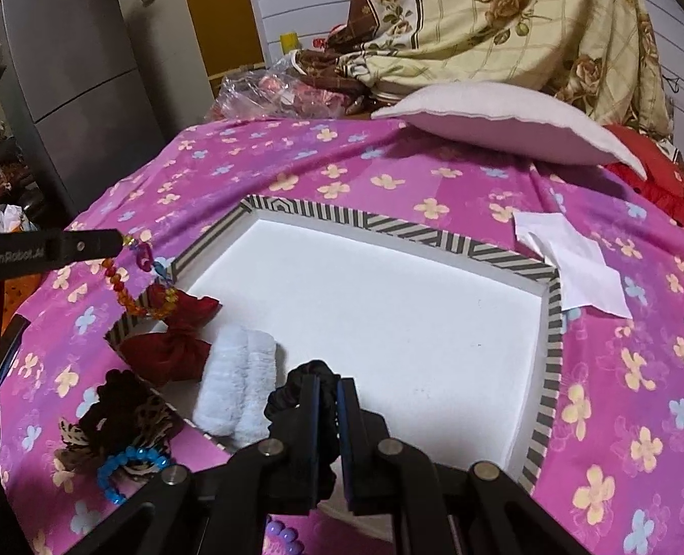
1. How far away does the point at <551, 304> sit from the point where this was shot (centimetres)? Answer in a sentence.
Measured from the camera, the point at <551, 304> is 21 cm away.
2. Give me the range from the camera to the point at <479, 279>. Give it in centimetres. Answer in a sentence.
The camera sees the point at <479, 279> at a depth of 26 cm.
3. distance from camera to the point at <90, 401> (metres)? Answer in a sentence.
The distance from the camera to the point at <90, 401> is 0.21 m.
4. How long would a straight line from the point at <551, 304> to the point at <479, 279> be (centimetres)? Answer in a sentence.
Measured in 3D, the distance from the point at <551, 304> to the point at <479, 279> is 7 cm.
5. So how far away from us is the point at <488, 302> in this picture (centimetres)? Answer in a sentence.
Seen from the camera, the point at <488, 302> lies at a depth of 24 cm.
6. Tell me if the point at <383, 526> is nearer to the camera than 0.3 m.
yes
